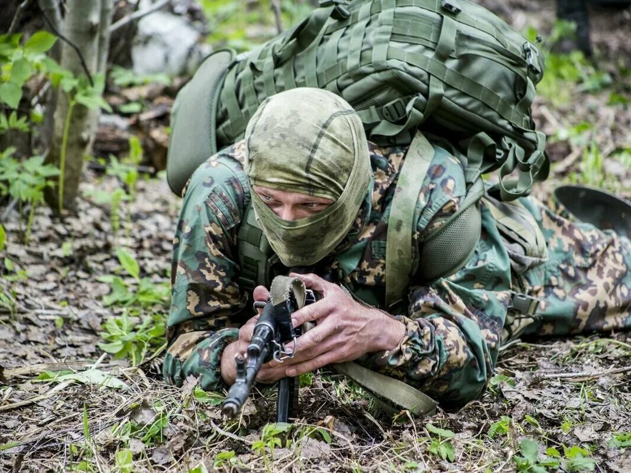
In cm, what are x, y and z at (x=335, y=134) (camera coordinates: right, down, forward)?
(8, -40, 282)

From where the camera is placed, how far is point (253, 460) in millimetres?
2623

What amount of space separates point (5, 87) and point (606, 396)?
3398 millimetres

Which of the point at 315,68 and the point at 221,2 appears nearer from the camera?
the point at 315,68

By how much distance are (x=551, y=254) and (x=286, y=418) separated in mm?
2079

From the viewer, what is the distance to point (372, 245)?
3.16 meters

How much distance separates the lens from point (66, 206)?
17.0 feet

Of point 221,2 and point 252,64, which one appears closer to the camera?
point 252,64

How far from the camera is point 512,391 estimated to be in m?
3.30

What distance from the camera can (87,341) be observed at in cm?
385

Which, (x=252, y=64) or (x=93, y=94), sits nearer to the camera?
(x=252, y=64)

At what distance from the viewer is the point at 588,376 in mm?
3458

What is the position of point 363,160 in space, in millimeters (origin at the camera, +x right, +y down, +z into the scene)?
(197, -312, 2930)

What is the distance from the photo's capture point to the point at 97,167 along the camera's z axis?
607 centimetres

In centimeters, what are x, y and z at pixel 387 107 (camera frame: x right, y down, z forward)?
(33, -58, 322)

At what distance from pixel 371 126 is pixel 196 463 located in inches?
64.7

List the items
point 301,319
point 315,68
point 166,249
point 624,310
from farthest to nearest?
point 166,249
point 624,310
point 315,68
point 301,319

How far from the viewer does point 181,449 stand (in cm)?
272

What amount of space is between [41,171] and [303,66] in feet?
6.77

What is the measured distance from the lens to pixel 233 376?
292 cm

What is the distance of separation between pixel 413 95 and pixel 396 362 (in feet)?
3.87

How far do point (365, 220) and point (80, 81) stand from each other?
2.40 metres

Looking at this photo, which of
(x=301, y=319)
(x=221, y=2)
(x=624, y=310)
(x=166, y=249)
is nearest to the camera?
(x=301, y=319)
